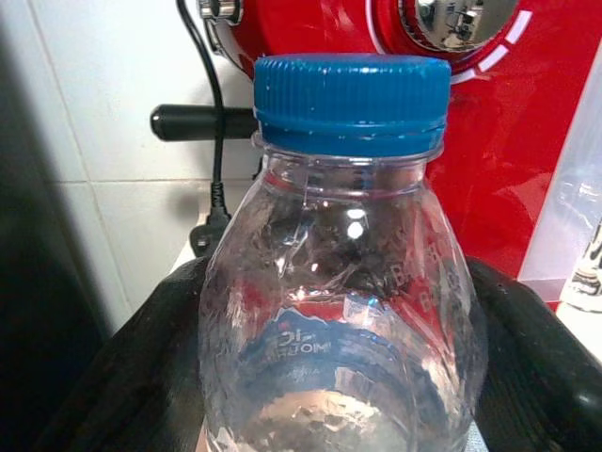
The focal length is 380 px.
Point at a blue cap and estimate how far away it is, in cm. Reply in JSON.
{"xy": [350, 91], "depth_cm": 5.7}
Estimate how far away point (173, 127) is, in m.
0.29
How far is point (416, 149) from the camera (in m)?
0.06
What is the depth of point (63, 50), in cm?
38.1
